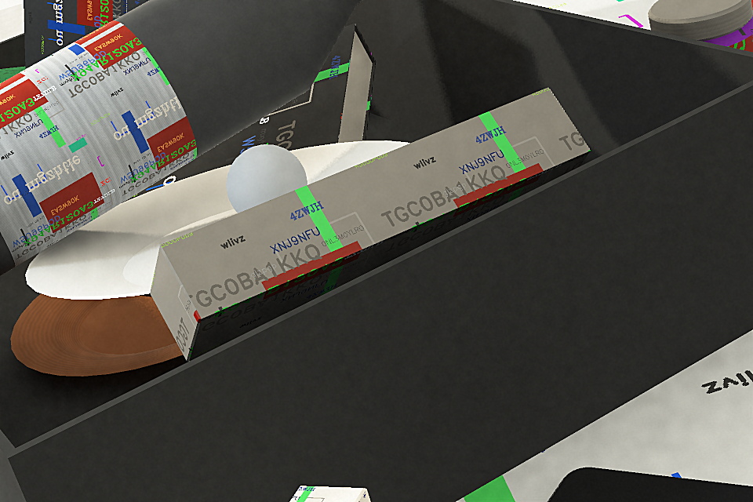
Which one is more distant from the lens: the box at [356, 220] or the ball at [263, 176]?
A. the box
B. the ball
Answer: B. the ball
distance from camera to the surface at [256, 192]?
A. 353.9 centimetres
B. 78.8 centimetres
C. 167.0 centimetres
D. 37.2 centimetres
Answer: B. 78.8 centimetres
Tell me the distance from the camera to the surface at [144, 441].
A. 272.7 centimetres
B. 127.2 centimetres
C. 584.6 centimetres
D. 59.3 centimetres
Answer: D. 59.3 centimetres
Quick one: the surface at [450, 16] nearer the lens than the surface at [486, 291]?
A. No
B. Yes
Answer: A. No
What's the 3D distance the box at [356, 220] to the surface at [256, 192]?
A. 10.0 centimetres
B. 14.1 centimetres
Answer: B. 14.1 centimetres
How far back from the lens is the surface at [281, 251]?
A. 64.4 centimetres
B. 39.2 centimetres
Answer: A. 64.4 centimetres
